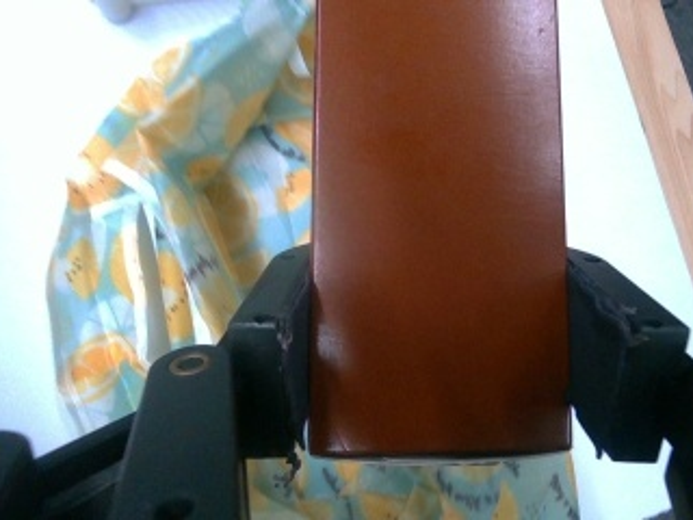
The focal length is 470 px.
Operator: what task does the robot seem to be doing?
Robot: Gripping or moving a box-like object
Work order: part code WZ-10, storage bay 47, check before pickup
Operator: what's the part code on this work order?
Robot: The part code is WZ-10.
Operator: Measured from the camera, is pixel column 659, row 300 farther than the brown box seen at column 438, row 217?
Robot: yes
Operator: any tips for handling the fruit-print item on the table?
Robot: Pick it up by a loose fold and go gently, since it looks thin and crumples easily.
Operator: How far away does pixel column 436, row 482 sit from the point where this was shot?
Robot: ~0.250 m
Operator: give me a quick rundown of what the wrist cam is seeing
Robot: A black two-finger gripper has a glossy reddish-brown rectangular block or box between its jaws. Below it on a white surface is a crumpled teal and yellow item with a citrus print. A strip of light wood shows at the right edge.
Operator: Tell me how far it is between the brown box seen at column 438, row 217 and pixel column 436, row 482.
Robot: ~0.215 m
